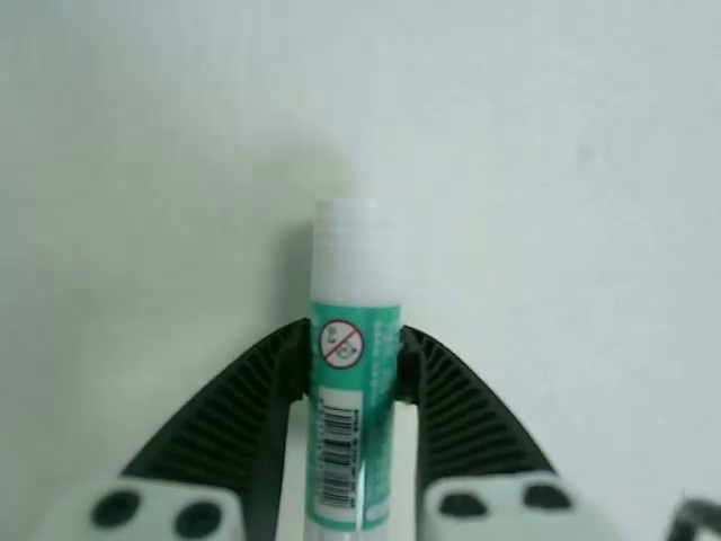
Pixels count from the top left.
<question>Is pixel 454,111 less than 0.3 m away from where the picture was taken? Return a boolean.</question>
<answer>True</answer>
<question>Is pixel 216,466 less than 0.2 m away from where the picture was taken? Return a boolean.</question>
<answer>True</answer>
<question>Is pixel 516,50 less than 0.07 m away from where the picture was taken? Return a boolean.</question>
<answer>False</answer>
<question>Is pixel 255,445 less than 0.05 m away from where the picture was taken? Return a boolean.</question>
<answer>False</answer>
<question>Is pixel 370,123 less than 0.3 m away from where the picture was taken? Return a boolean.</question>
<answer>True</answer>
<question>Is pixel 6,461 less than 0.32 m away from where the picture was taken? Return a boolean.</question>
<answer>True</answer>
